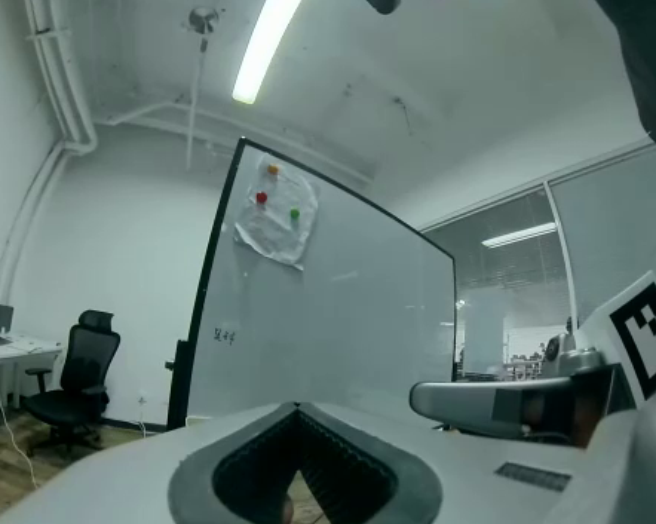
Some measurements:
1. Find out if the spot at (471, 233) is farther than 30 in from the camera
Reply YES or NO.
YES
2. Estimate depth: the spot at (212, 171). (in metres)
2.485 m
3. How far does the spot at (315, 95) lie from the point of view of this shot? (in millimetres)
2269 mm
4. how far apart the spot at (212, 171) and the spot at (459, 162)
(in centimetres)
274.9 cm
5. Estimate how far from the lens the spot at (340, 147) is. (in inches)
116.0 in
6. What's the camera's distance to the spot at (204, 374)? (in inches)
15.4 in
